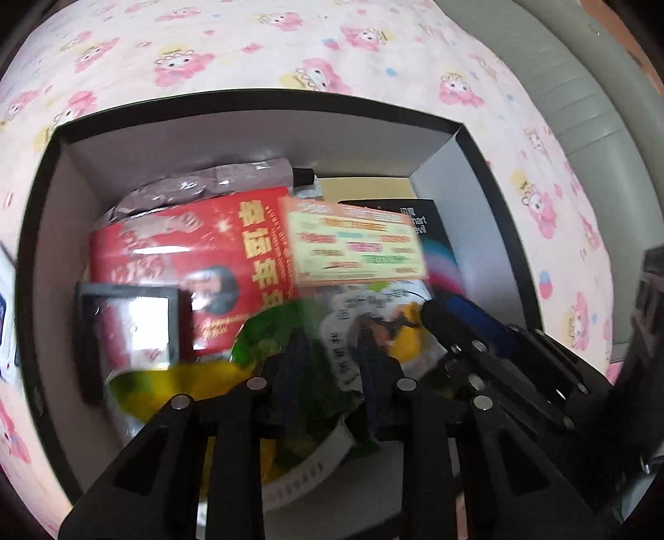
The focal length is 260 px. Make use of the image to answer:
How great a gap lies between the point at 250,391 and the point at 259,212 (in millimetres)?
105

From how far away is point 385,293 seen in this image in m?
0.157

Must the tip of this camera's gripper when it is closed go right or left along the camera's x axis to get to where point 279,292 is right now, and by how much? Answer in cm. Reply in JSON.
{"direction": "left", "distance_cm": 2.9}

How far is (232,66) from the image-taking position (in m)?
0.213

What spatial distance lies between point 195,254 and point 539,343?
20.8 cm

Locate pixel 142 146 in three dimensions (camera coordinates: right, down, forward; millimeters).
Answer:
(-110, -72, 106)

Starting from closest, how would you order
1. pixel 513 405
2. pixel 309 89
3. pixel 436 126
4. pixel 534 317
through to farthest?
pixel 513 405
pixel 534 317
pixel 436 126
pixel 309 89

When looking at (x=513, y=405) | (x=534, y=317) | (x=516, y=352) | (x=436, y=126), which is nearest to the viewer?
(x=513, y=405)

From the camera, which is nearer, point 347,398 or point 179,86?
point 347,398

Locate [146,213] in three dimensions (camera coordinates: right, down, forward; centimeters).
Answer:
(-11.1, -3.4, 12.2)

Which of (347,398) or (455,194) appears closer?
(347,398)

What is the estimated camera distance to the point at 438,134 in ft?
0.585

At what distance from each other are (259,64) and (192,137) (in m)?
0.204

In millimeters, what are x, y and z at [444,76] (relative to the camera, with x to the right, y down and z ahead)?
(184, -313, 290)

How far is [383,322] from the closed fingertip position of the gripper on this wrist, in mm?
37

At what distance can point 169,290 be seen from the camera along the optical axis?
0.116m

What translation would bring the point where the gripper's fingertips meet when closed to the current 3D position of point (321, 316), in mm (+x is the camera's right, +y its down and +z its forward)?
(-5, -10, 7)

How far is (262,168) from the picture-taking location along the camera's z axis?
6.05 inches

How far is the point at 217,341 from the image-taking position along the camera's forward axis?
127 millimetres

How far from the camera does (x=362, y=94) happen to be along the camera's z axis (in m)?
0.265

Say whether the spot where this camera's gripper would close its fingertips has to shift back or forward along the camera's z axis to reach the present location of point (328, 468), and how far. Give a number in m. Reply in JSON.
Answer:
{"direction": "back", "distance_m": 0.030}

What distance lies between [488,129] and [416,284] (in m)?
0.295

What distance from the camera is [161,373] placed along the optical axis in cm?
7.6

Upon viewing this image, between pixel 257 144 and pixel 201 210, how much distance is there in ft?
0.180

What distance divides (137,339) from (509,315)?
259mm

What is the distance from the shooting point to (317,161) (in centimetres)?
18.3

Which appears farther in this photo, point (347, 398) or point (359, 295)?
point (359, 295)
